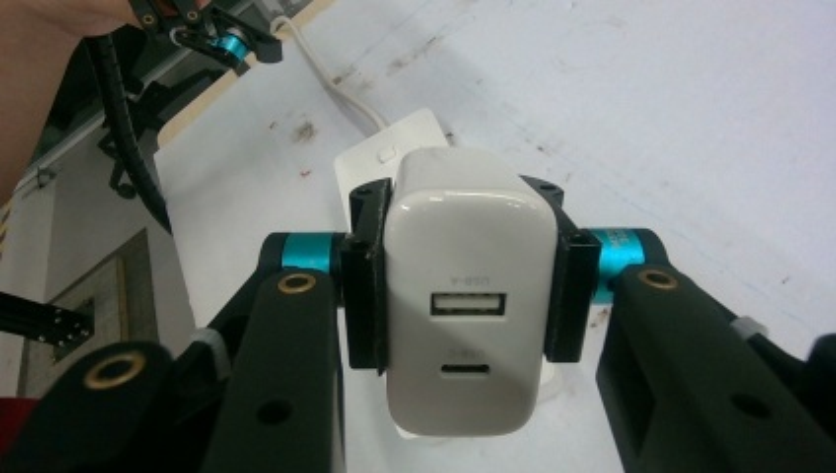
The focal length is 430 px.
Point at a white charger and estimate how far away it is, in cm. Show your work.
Pixel: (472, 225)
Edge pixels: (389, 291), (549, 291)
Apparent size = 549 − 389 = 160 px
Actual size ≈ 3.3 cm
Distance = focal length × actual size ÷ apparent size = 430 × 3.3 ÷ 160 = 8.9 cm
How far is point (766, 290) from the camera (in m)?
0.203
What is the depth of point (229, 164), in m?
0.447
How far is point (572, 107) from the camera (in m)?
0.302
